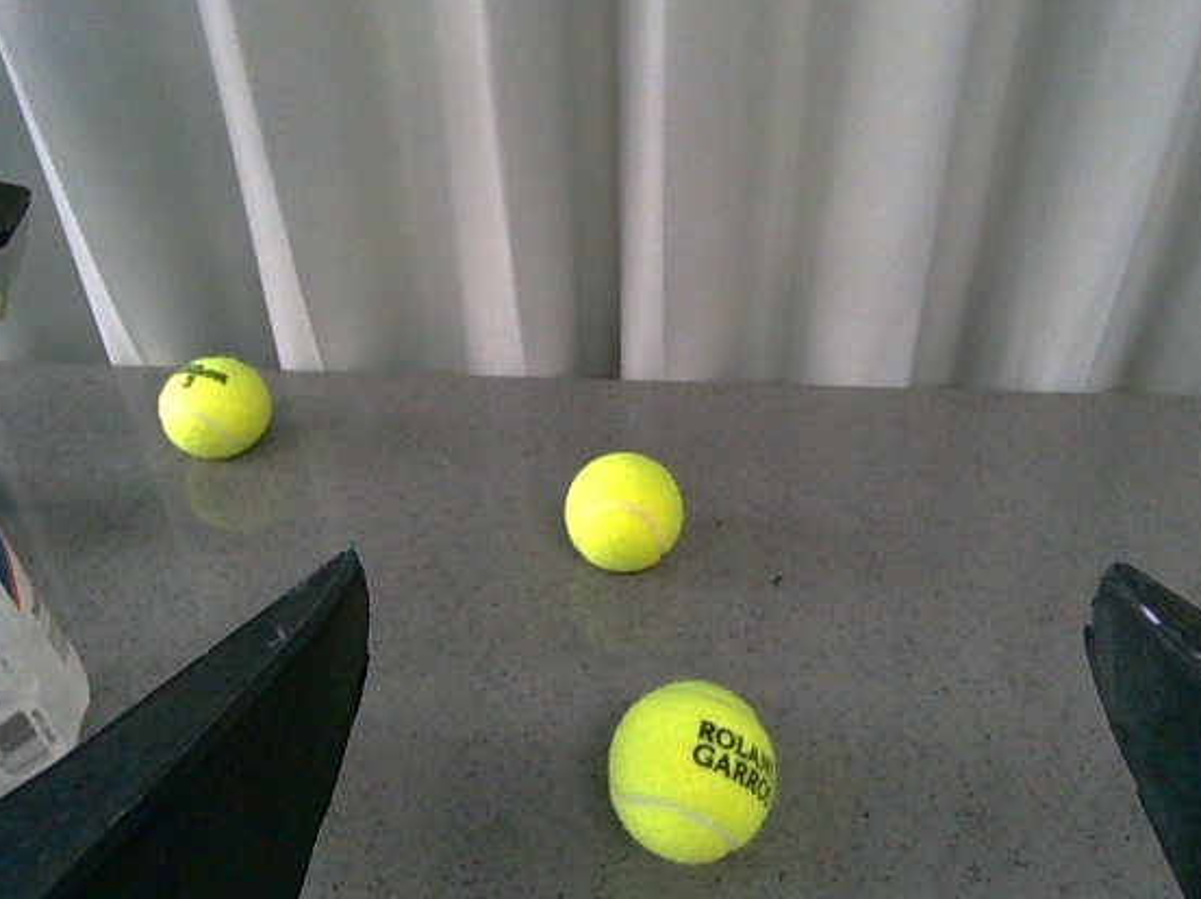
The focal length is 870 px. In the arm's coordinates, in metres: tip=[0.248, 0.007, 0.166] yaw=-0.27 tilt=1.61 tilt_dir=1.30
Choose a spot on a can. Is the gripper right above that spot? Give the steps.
Can: pixel (3, 661)
Where the gripper would land: below the image
Offset right in the image ≈ -0.258 m
Offset up in the image ≈ 0.163 m
Image right, in the arm's axes = (cos(yaw), sin(yaw)) = (cos(-0.27), sin(-0.27)) = (0.964, -0.267)
Image up, in the arm's axes = (-sin(yaw), cos(yaw)) = (0.267, 0.964)
Move = offset right * image right + offset up * image up = -0.258 * (0.964, -0.267) + 0.163 * (0.267, 0.964) = (-0.205, 0.226) m
Goal = tip + move = (0.248, 0.007) + (-0.205, 0.226) = (0.043, 0.233) m
Distance to move = sqrt((-0.205)^2 + 0.226^2) = 0.305 m
Lined up (within 0.02 m)? 0.305 >= 0.02, so no
